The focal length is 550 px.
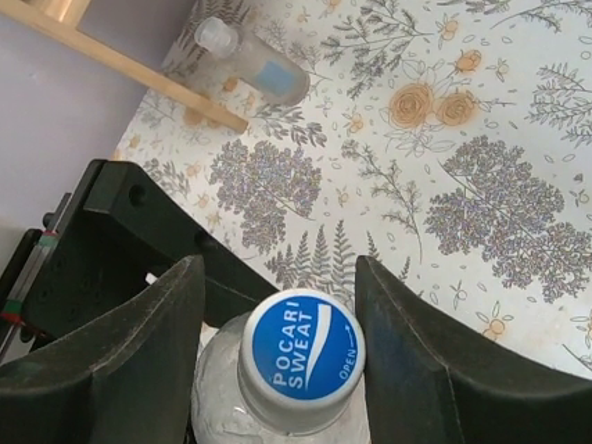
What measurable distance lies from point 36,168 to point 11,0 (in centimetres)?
36.3

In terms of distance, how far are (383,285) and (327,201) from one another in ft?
1.170

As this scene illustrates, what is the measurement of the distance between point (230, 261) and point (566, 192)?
0.249 meters

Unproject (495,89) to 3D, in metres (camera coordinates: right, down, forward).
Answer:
(0.147, -0.098, 0.401)

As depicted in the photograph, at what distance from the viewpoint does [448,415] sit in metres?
0.065

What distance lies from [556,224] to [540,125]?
7.1cm

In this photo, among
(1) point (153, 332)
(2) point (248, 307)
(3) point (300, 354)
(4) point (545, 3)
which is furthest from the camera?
(4) point (545, 3)

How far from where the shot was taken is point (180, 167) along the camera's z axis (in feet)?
2.030

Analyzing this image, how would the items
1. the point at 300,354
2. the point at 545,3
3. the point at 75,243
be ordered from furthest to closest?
the point at 545,3 > the point at 75,243 > the point at 300,354

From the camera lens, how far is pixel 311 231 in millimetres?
478

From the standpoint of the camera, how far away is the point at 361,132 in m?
0.469

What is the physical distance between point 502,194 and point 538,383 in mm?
335

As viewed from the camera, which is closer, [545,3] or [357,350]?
[357,350]

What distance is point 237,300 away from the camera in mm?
210

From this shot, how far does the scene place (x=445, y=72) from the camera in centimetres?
43.0

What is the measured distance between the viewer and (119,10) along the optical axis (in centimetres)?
64.5

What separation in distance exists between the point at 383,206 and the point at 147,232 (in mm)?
279

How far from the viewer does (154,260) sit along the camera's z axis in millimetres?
198

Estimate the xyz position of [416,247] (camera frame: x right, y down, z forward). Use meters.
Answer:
(0.090, 0.019, 0.411)

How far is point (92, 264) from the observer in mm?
186

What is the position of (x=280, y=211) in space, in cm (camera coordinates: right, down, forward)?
(-1.4, -1.0, 50.6)

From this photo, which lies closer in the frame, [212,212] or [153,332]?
[153,332]

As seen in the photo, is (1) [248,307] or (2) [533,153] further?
(2) [533,153]
